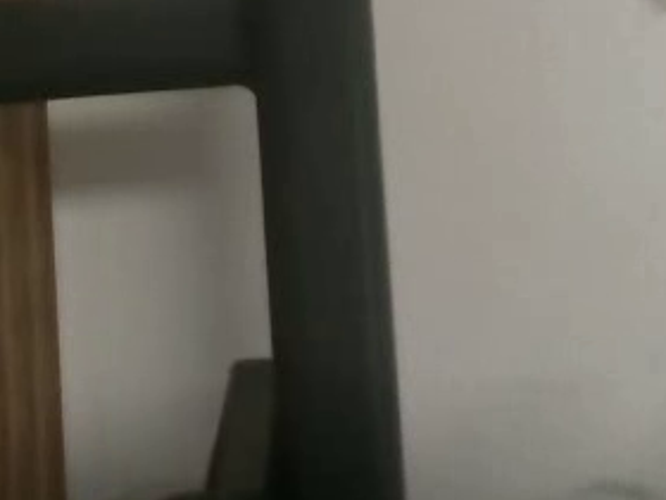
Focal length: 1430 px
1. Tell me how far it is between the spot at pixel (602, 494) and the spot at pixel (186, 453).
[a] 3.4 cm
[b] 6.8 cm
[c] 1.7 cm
b
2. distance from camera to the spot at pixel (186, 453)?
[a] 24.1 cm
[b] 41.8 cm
a
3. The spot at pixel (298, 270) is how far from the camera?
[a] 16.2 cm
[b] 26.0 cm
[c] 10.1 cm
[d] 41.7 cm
a
